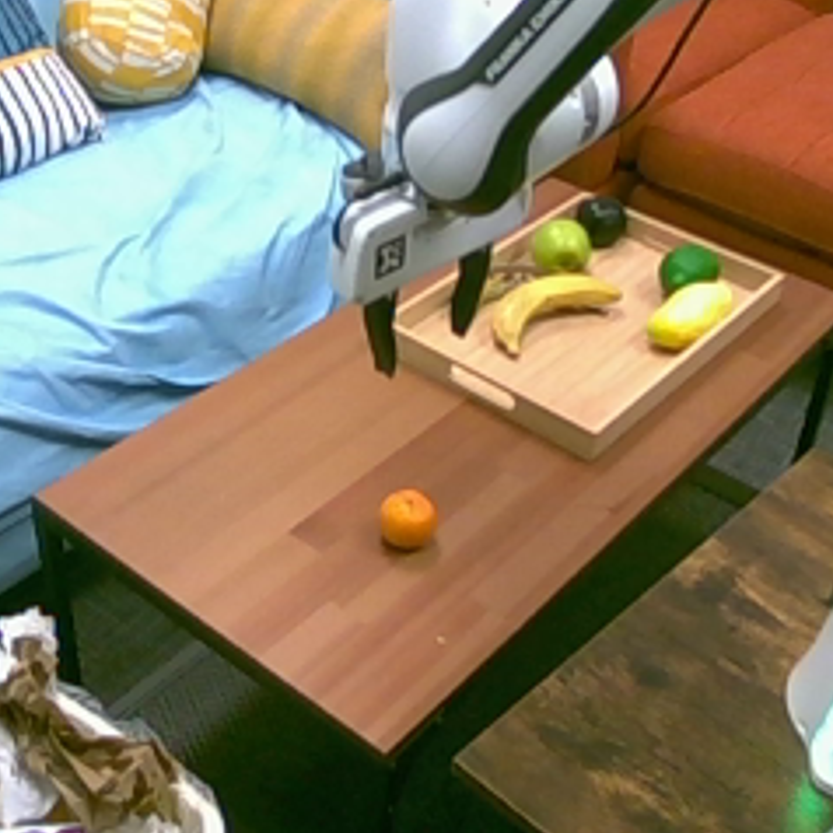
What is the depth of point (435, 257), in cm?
112.1
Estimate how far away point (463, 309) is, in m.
1.204
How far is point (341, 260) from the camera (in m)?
1.072
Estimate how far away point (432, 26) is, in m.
0.986
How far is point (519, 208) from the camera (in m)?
1.166
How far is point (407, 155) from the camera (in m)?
0.930
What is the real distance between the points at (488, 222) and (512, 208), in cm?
2.9
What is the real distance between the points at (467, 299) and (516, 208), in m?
0.090
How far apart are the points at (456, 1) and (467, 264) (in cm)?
26.8
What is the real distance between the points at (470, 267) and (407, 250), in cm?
10.1
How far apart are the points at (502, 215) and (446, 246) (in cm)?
6.5
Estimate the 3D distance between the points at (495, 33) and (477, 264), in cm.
33.8
